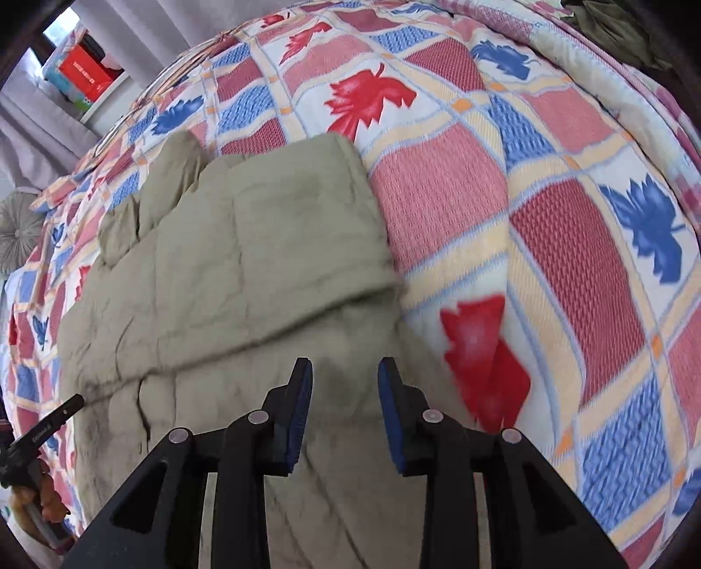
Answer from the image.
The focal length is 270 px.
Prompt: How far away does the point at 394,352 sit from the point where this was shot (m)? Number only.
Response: 0.144

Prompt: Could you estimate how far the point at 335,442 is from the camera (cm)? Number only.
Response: 14.0

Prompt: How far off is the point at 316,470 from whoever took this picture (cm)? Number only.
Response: 13.8

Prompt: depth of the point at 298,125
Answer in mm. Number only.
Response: 272

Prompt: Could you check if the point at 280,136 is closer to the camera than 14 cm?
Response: no

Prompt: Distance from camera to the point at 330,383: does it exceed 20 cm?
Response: no

